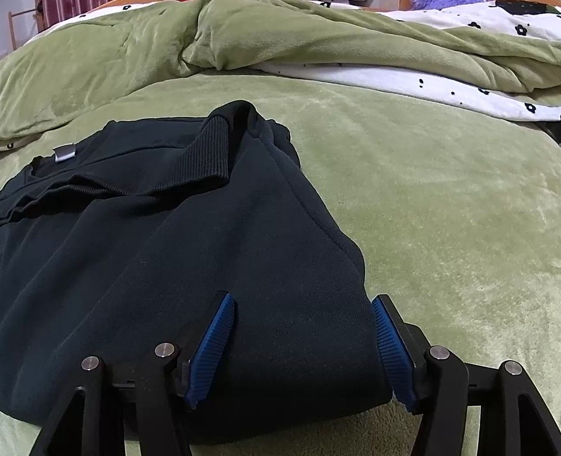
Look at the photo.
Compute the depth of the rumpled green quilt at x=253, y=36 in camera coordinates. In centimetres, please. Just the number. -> 34.1
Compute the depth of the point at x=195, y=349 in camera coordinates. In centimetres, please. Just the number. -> 7.7
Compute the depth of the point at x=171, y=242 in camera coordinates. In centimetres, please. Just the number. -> 13.7
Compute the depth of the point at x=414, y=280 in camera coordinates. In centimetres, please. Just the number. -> 13.8
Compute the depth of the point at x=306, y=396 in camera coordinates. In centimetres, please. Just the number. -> 8.9
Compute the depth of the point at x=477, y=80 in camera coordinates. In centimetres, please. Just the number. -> 30.8
